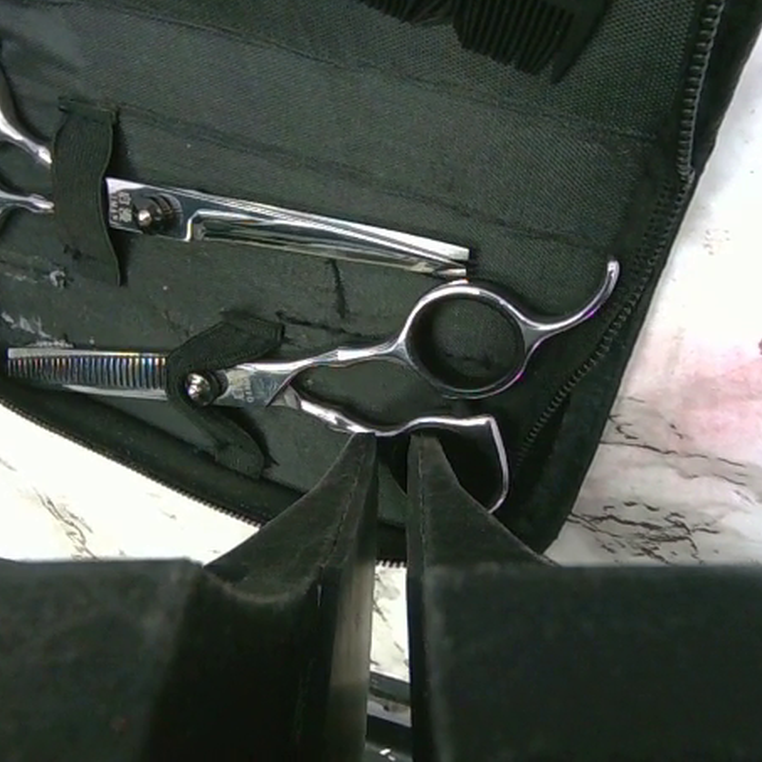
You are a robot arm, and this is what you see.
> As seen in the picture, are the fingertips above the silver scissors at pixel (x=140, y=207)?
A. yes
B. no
B
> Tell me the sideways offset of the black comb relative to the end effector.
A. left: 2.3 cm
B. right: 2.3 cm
B
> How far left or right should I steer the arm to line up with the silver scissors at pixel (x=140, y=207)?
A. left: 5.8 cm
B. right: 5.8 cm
A
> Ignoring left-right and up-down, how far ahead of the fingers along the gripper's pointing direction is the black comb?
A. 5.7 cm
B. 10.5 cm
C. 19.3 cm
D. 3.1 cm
D
